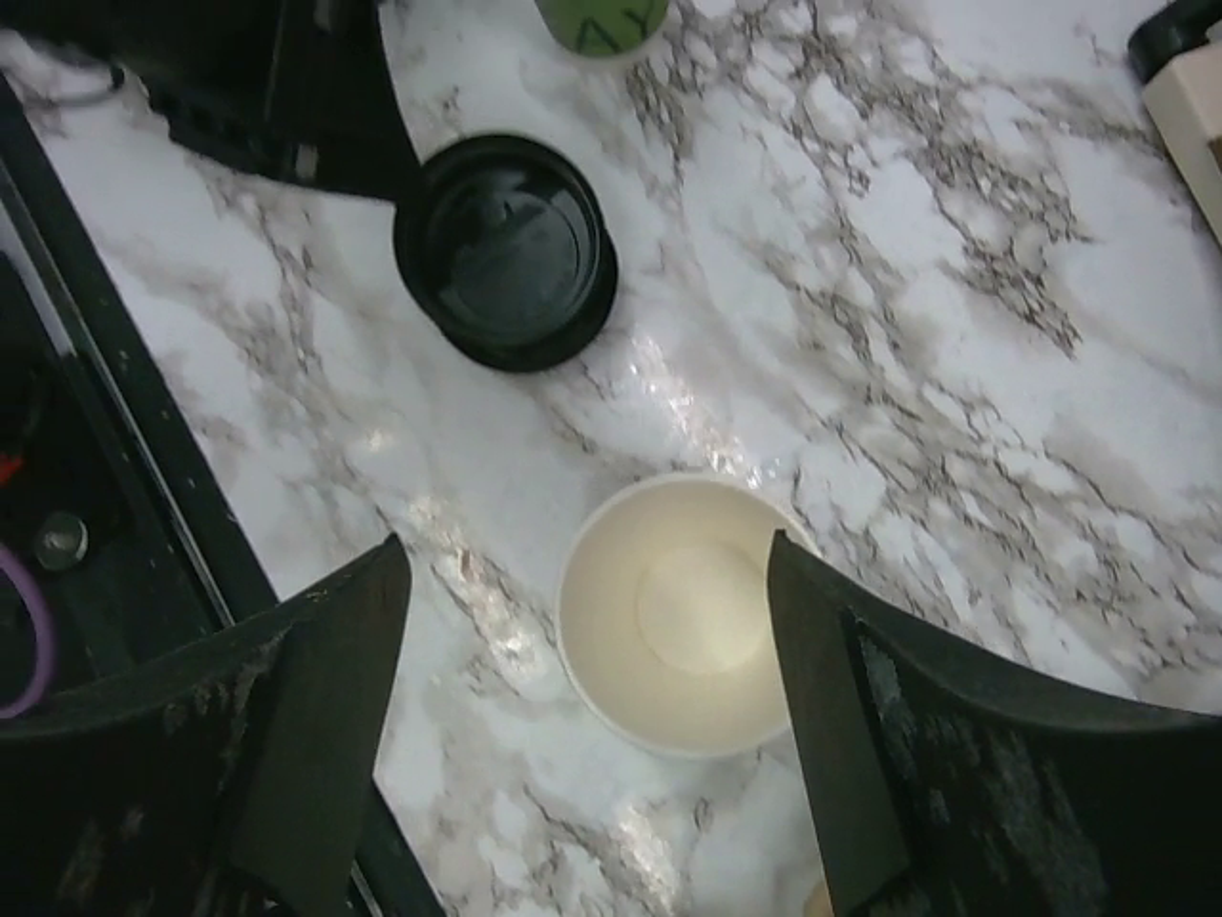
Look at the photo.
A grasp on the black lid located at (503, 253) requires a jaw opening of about 3.6 in.
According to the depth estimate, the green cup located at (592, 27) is 14.0 in from the camera.
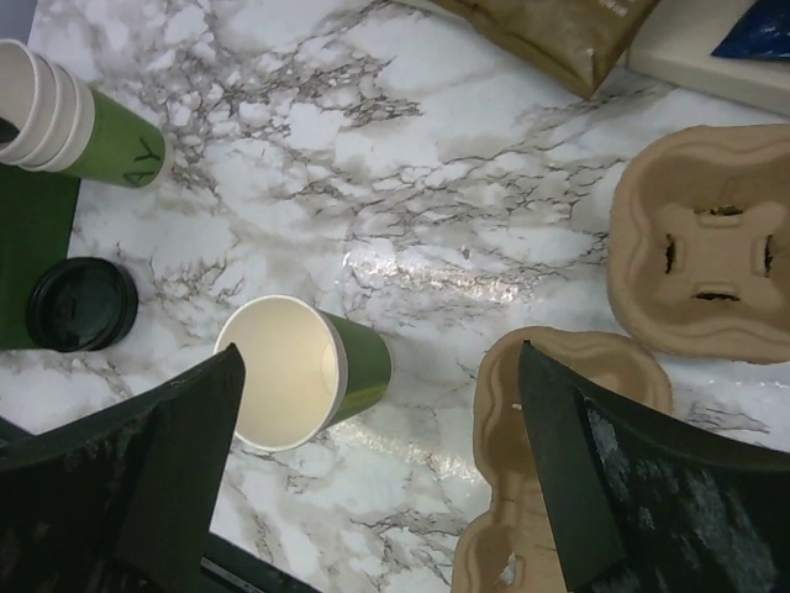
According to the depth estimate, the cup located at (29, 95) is 13.9 in from the camera.
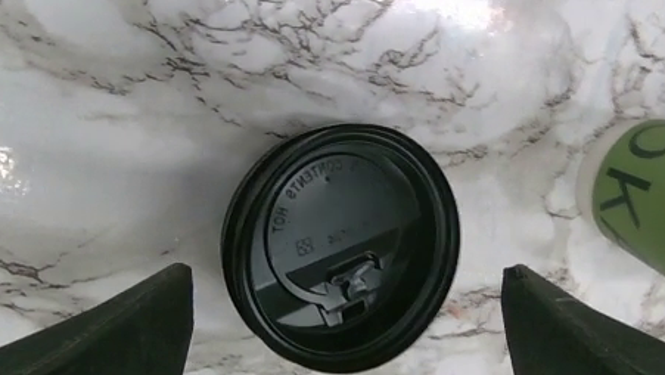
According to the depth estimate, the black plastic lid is 8.9 in from the camera.
